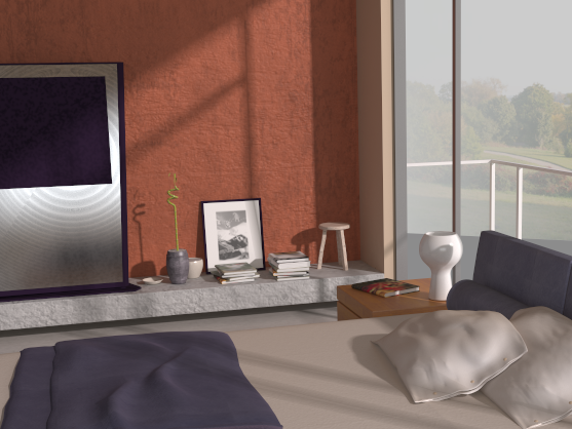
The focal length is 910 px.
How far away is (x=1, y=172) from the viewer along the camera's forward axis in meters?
6.20

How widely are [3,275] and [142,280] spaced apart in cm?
95

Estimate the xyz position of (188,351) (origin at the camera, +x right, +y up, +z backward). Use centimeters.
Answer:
(-40, -56, -373)

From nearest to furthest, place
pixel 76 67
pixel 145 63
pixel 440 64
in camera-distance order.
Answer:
pixel 76 67 → pixel 145 63 → pixel 440 64

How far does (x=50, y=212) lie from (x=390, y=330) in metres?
3.08

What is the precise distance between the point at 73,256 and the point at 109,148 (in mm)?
779

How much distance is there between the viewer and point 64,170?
629 cm

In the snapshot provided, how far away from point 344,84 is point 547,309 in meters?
3.94

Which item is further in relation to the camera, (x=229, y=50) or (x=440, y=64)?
(x=440, y=64)

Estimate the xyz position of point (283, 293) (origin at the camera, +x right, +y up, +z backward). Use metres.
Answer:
(-0.01, -0.57, -6.60)

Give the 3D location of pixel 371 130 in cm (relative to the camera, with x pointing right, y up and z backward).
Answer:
(64, 63, -687)

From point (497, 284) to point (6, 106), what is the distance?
364 centimetres

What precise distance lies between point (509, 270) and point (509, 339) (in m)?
0.83

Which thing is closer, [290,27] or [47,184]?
[47,184]

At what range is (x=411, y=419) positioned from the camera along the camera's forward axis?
2.97 meters

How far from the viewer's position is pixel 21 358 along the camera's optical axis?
380 cm

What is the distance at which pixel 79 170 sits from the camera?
20.7 feet

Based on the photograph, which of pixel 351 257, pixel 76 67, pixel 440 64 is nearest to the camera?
pixel 76 67

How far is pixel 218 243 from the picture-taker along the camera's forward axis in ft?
22.9

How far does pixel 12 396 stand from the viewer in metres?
3.32

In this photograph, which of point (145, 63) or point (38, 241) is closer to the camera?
point (38, 241)

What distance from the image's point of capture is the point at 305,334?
160 inches

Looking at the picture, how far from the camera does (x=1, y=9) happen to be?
21.3 feet
